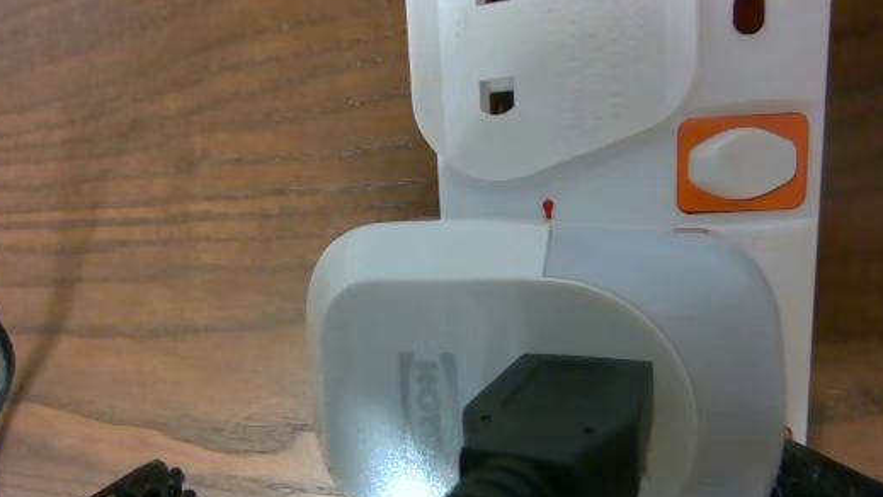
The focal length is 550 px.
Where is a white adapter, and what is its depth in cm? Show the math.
Location: (618, 102)
Edges: (335, 242), (814, 268)
Apparent size = sqrt((814 - 335)^2 + (268 - 242)^2) = 480 px
Actual size ≈ 8.0 cm
Depth = focal length * actual size / apparent size = 550 * 8.0 / 480 = 9.2 cm
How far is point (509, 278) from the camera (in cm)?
7.0
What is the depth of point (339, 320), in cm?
8.1
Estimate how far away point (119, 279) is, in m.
0.17
